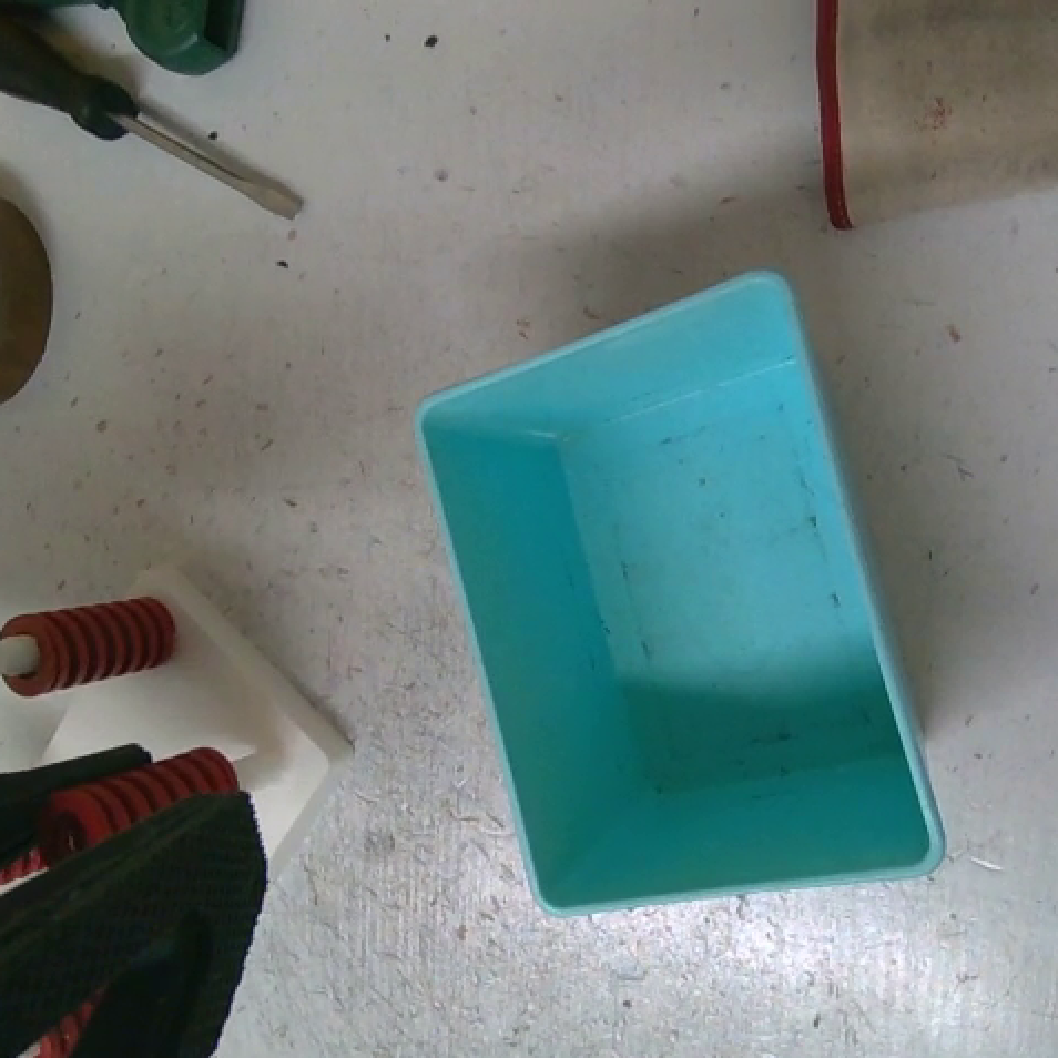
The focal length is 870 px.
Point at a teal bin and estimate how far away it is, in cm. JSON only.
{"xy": [668, 599], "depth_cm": 28.4}
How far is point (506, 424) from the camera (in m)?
0.26
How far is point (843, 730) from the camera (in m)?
0.27
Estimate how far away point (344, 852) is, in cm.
33.5
